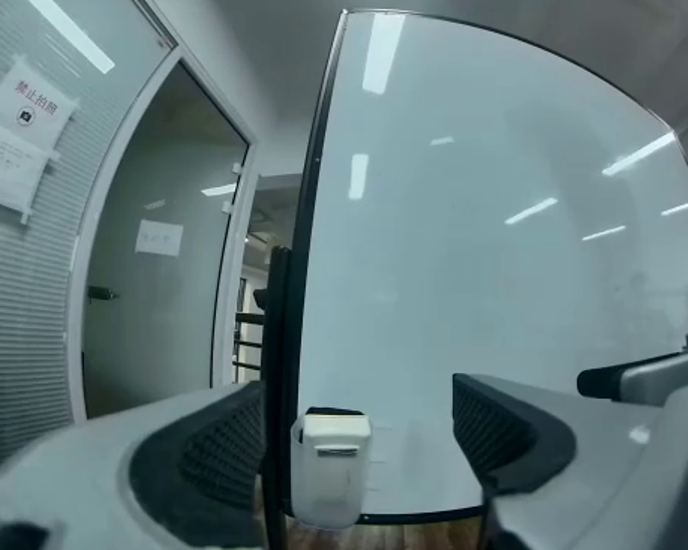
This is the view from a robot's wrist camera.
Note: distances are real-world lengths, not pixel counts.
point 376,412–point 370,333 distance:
8.6 cm.
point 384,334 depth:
22.6 cm.
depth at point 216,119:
122.6 cm.
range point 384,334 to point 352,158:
21.0 cm.
